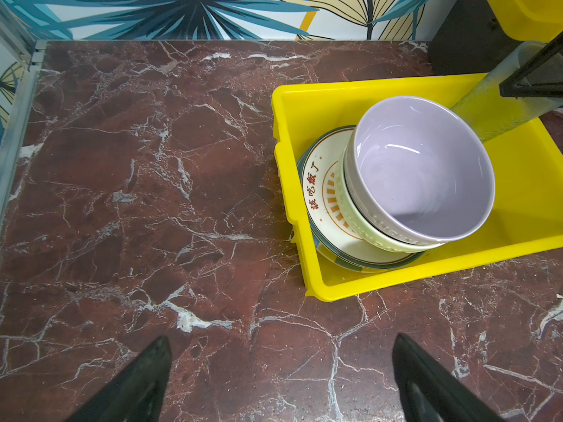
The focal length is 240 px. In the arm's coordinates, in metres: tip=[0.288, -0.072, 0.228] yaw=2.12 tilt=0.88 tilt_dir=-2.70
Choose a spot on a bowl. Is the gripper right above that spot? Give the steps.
Bowl: at (417, 163)
Where the gripper would land: (256, 327)
Error right in the picture ≈ 0.191 m
Error up in the picture ≈ 0.178 m
Picture right, in the arm's axes = (cos(yaw), sin(yaw)) = (cos(2.12), sin(2.12)) = (-0.522, 0.853)
Picture up, in the arm's axes = (-sin(yaw), cos(yaw)) = (-0.853, -0.522)
Move = error right * picture right + error up * picture up = 0.191 * (-0.522, 0.853) + 0.178 * (-0.853, -0.522) = (-0.252, 0.070) m
Goal = tip + move = (0.288, -0.072) + (-0.252, 0.070) = (0.036, -0.002) m
Length of the move = sqrt((-0.252)^2 + 0.070^2) = 0.262 m
Lined up (within 0.02 m)? 0.262 >= 0.02, so no
